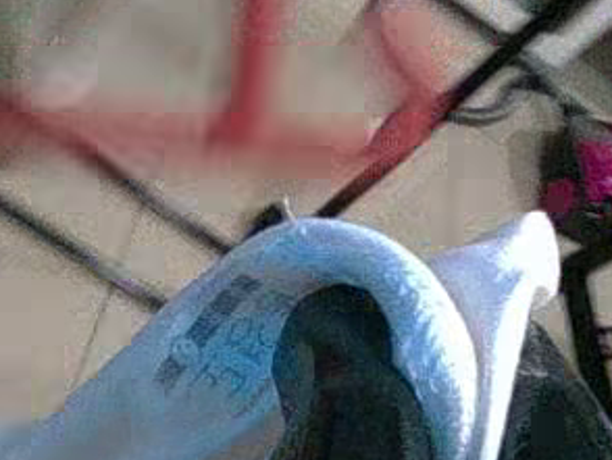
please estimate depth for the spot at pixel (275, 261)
3.8 in

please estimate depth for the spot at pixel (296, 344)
3.3 in

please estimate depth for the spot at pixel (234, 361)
4.5 in

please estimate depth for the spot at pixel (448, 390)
2.7 in

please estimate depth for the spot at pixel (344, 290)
3.4 in

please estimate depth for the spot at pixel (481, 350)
2.9 in

